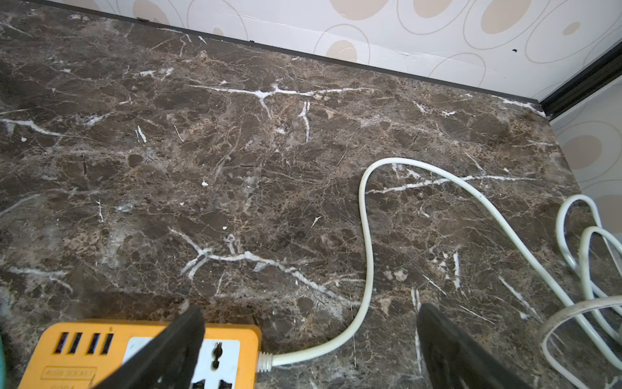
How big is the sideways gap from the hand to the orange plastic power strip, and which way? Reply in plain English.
To line the gripper up with the orange plastic power strip, it needs to move 0.171 m to the left.
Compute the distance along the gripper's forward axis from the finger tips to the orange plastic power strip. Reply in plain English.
In the gripper's forward direction, the gap from the tips to the orange plastic power strip measures 0.036 m.
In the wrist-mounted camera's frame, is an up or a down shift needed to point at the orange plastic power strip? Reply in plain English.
To point right at the orange plastic power strip, the image-frame shift for the gripper is down.
